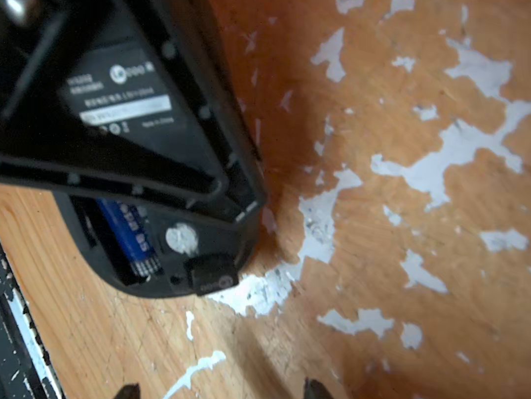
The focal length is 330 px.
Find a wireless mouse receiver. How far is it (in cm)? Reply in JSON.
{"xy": [211, 276], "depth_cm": 10.4}
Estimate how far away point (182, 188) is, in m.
0.086
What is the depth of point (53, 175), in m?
0.077
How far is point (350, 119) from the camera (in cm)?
11.3
